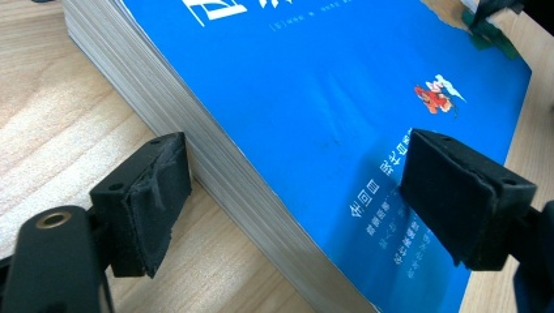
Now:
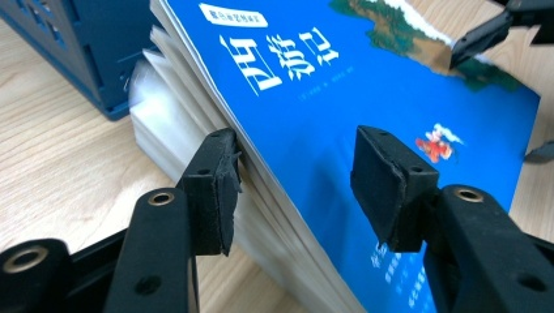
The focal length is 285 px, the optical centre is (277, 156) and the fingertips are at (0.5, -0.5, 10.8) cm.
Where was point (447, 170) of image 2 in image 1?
[446, 123]
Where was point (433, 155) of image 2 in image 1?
[431, 105]
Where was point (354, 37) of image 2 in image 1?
out of view
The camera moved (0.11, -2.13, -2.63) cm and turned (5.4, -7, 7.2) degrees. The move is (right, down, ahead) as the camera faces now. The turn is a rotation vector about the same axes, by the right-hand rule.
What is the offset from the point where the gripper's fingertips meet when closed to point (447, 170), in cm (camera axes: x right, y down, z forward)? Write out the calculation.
Same point in image 1: (446, 123)
Lens distortion: small
Corrected for the turn = (446, 123) rotated by (-5.4, 7, -7.2) degrees = (490, 124)
Shift in y = 124 - 170 = -46 px
Pixels from centre = 124 - 156 = -32 px
Depth = (focal length * move down - pixels from centre * move ahead) / shift = (285 * (-2.13) - (-32) * (-2.63)) / (-46) = (-607.05 - 84.16) / (-46) = -691.21 / (-46) = 15.0 cm
Right of the camera ~ 9.1 cm
Down from the camera ~ 0.7 cm
Offset = (right, down, depth) - fingertips = (9.1, 0.7, 15.0) - (0.5, -0.5, 10.8) = (8.6, 1.2, 4.2) cm
Between the fingers? no
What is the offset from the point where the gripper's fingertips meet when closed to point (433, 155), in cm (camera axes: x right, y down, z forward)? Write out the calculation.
Same point in image 1: (431, 105)
Lens distortion: small
Corrected for the turn = (431, 105) rotated by (-5.4, 7, -7.2) degrees = (470, 107)
Shift in y = 107 - 155 = -48 px
Pixels from centre = 107 - 156 = -49 px
Depth = (focal length * move down - pixels from centre * move ahead) / shift = (285 * (-2.13) - (-49) * (-2.63)) / (-48) = (-607.05 - 128.87) / (-48) = -735.92 / (-48) = 15.3 cm
Right of the camera = (x - centre x) * depth / focal length = (433 - 277) * 15.3 / 285 = 8.4 cm
Down from the camera = (y - centre y) * depth / focal length = (155 - 156) * 15.3 / 285 = -0.1 cm
Offset = (right, down, depth) - fingertips = (8.4, -0.1, 15.3) - (0.5, -0.5, 10.8) = (7.9, 0.4, 4.5) cm
Between the fingers? no
